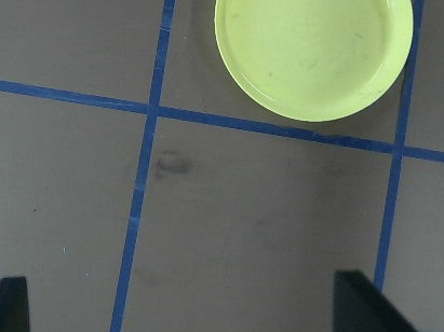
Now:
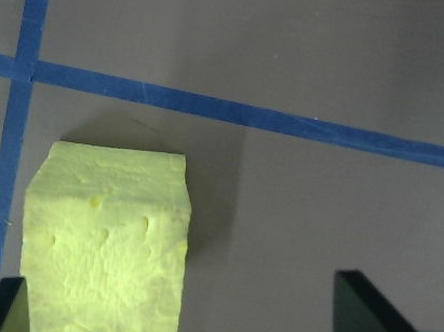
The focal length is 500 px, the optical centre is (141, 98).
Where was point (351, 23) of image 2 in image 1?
[49, 38]
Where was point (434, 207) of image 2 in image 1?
[104, 128]
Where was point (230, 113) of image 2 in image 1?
out of view
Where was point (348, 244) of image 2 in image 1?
[62, 151]
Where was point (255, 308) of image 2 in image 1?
[17, 192]
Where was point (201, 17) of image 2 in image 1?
out of view
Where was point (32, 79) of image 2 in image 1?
out of view
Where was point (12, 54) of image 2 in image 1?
out of view
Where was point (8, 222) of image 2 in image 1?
out of view
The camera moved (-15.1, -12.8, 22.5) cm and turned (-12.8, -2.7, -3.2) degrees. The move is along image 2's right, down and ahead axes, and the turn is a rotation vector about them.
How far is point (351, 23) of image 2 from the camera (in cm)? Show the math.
In image 1: (49, 38)
Lens distortion: small
Corrected for the turn = (49, 38) rotated by (12.8, 2.7, 3.2) degrees = (76, -84)
Parallax in x = 76 − 351 = -275 px
Pixels from centre = 76 − 141 = -65 px
Depth = (focal length × move right − pixels from centre × move ahead) ÷ parallax = (500 × (-15.1) − (-65) × 22.5) ÷ (-275) = (-7550 − (-1462.5)) ÷ (-275) = -6087.5 ÷ (-275) = 22.1 cm
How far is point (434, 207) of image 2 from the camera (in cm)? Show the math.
In image 1: (104, 128)
Lens distortion: small
Corrected for the turn = (104, 128) rotated by (12.8, 2.7, 3.2) degrees = (129, 14)
Parallax in x = 129 − 434 = -305 px
Pixels from centre = 129 − 141 = -12 px
Depth = (focal length × move right − pixels from centre × move ahead) ÷ parallax = (500 × (-15.1) − (-12) × 22.5) ÷ (-305) = (-7550 − (-270)) ÷ (-305) = -7280 ÷ (-305) = 23.9 cm
